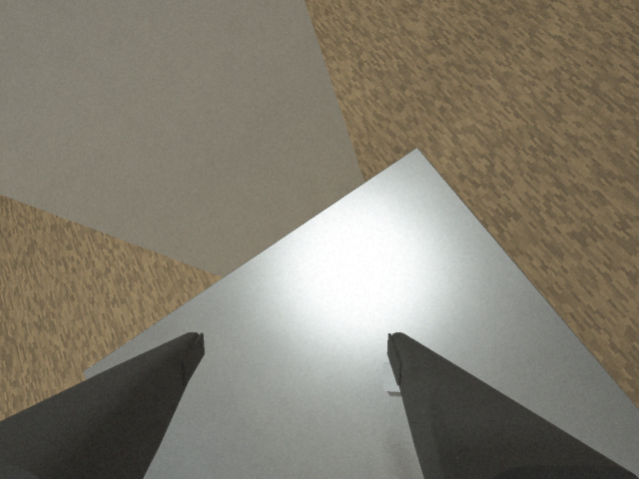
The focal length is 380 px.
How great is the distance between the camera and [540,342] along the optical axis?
384 mm

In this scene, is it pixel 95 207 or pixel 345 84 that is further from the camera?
pixel 345 84

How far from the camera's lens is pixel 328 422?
1.353 ft

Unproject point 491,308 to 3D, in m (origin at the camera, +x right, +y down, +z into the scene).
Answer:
(0.181, 0.073, 0.404)

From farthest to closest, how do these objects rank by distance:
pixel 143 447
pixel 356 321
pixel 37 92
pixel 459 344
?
1. pixel 37 92
2. pixel 356 321
3. pixel 459 344
4. pixel 143 447

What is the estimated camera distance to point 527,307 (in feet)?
1.298

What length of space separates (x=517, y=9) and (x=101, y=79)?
160.2 centimetres

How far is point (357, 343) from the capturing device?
0.427 metres

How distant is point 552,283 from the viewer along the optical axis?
1208 millimetres

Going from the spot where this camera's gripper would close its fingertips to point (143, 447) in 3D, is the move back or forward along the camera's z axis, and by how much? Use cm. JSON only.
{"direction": "back", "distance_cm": 4.8}

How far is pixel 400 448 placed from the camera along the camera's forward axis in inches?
15.32

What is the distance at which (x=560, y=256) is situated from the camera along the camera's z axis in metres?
1.223

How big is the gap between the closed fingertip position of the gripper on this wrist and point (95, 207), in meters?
0.686

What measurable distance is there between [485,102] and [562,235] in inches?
21.85

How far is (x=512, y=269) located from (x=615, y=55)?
1437 mm

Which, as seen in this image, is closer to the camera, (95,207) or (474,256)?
(474,256)

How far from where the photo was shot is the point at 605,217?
122.3cm

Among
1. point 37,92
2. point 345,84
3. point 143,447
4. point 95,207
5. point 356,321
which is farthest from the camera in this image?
point 345,84

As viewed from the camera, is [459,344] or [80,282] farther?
[80,282]

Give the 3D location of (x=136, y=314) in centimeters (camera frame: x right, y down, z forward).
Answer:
(-73.7, 30.3, 154.7)

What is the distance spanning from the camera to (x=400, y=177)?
468 millimetres

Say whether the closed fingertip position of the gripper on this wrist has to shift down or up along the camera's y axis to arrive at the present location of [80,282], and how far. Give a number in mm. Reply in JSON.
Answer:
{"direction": "down", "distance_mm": 147}

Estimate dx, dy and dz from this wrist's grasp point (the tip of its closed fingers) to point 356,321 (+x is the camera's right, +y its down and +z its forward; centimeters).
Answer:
(5.1, 5.3, 28.7)

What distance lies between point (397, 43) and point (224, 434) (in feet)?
5.281

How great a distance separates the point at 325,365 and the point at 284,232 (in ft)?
2.578

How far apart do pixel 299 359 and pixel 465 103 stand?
4.358ft

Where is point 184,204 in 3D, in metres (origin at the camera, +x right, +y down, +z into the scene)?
(-0.290, -0.076, 0.823)
